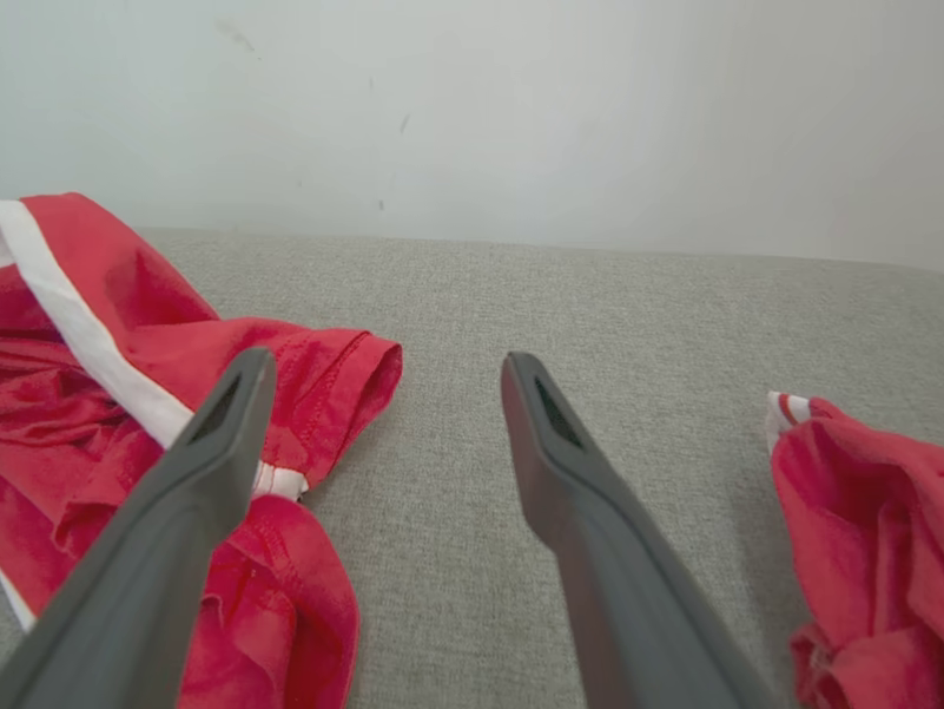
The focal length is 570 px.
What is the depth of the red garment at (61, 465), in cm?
17.9
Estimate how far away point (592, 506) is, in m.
0.073
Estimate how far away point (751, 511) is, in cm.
19.9
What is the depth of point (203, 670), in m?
0.155
